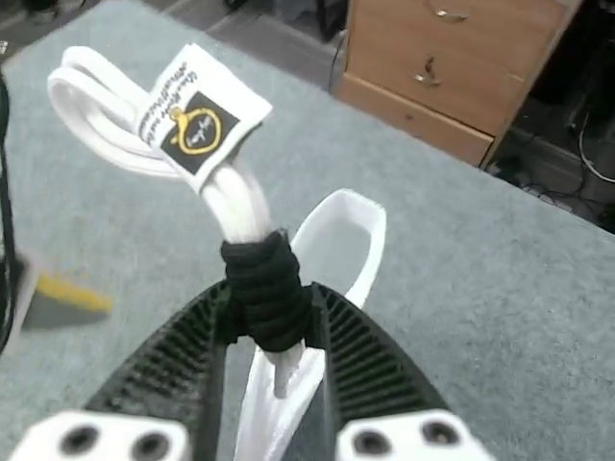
[request] What's the camera depth reading for pixel [337, 327]? Roughly is fine.
[reply] 11 cm.
[request] What's the camera depth reading for pixel [138, 198]? Roughly is fine.
[reply] 47 cm.
[request] What's the camera depth reading for pixel [594, 63]? Roughly is fine.
[reply] 123 cm.
[request] What's the camera depth reading for pixel [280, 311]? Roughly is fine.
[reply] 12 cm.
[request] What's the camera depth reading for pixel [381, 110]? Roughly is fine.
[reply] 129 cm.
[request] What's the camera depth reading for pixel [248, 145]? Roughly is fine.
[reply] 51 cm.
